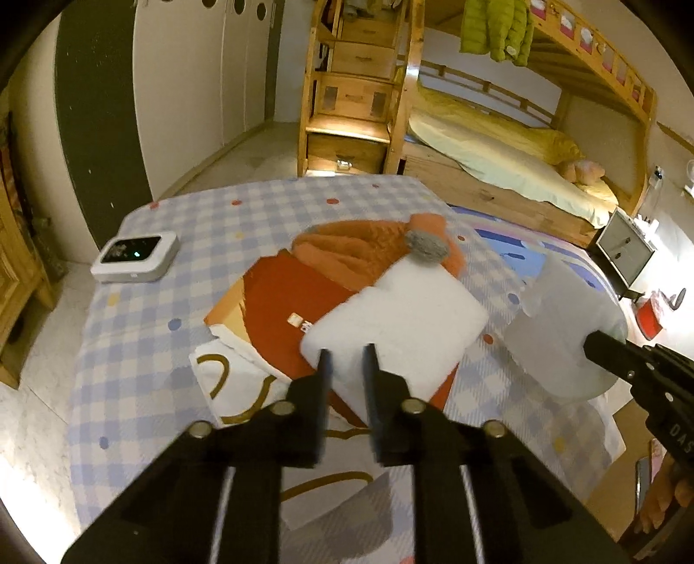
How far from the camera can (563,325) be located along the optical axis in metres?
0.124

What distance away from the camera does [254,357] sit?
0.144 meters

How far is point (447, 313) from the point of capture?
0.144 metres

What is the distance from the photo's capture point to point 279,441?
0.064 meters

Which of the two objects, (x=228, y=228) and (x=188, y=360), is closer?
(x=188, y=360)

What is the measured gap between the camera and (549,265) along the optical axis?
0.131 metres

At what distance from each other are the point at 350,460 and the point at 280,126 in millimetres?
2539

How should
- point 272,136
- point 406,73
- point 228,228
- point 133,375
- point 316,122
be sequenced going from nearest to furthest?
point 133,375 → point 228,228 → point 406,73 → point 316,122 → point 272,136

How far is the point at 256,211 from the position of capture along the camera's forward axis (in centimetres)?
27.2

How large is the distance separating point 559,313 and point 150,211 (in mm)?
420

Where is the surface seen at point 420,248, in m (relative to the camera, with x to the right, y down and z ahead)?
(0.044, -0.027, 0.152)

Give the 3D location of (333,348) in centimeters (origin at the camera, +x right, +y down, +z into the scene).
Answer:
(-0.6, 2.6, 12.6)

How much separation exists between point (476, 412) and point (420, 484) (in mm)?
125

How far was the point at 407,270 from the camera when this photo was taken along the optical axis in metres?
0.153

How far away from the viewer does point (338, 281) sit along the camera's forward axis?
18.7 cm

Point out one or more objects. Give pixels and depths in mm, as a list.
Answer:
- white foam block [399, 317]: 138 mm
- red book [282, 313]: 163 mm

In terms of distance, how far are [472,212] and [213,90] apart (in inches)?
63.59

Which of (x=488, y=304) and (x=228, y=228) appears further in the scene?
(x=228, y=228)
